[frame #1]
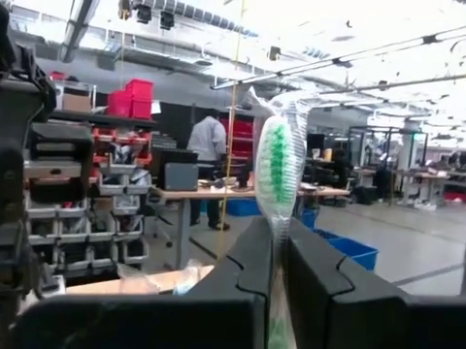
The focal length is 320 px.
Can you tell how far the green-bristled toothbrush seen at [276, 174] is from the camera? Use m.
Close to 0.10m.
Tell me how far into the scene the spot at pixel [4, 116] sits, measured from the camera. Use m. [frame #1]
The spot at pixel [4, 116] sits about 0.45m away.
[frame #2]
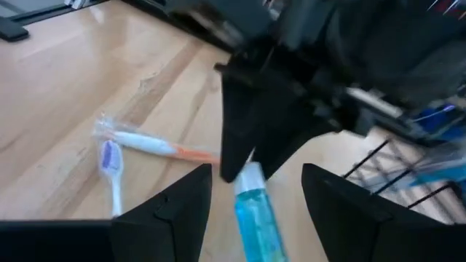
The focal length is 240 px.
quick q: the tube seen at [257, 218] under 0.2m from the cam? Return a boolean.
true
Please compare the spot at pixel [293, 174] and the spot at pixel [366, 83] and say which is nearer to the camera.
It's the spot at pixel [366, 83].
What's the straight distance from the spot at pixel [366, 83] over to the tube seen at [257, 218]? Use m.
The distance is about 0.10m.
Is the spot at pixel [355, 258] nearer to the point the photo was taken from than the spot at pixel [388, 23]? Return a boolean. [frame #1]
true
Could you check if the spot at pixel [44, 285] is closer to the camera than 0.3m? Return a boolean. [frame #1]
false
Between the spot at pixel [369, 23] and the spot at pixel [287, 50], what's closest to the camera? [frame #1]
The closer one is the spot at pixel [369, 23].
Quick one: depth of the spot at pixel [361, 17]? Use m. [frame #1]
Close to 3.59m.
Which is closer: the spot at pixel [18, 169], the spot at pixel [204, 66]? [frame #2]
The nearer one is the spot at pixel [18, 169].
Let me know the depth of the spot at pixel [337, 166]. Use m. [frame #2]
The camera is 0.35m from the spot at pixel [337, 166].
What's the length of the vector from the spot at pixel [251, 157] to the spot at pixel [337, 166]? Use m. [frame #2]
The distance is about 0.22m.
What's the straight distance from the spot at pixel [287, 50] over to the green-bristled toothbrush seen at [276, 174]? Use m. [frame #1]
Just about 5.19m.
